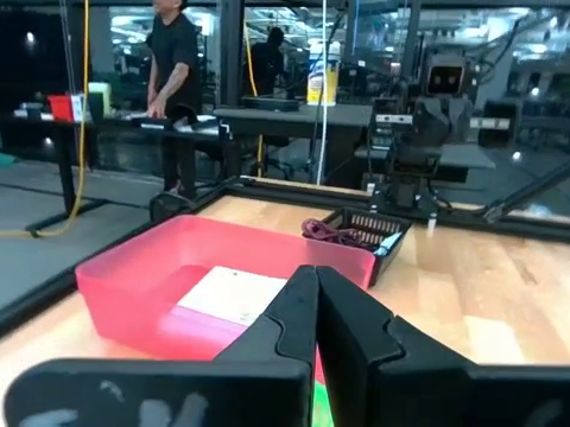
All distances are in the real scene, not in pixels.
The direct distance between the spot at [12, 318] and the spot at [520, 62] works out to 3.4 m.
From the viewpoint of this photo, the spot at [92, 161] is 4.1 m away.
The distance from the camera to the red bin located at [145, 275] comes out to 0.4 m.
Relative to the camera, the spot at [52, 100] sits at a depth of 2.3 m.
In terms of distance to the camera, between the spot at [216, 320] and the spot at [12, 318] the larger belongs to the spot at [12, 318].
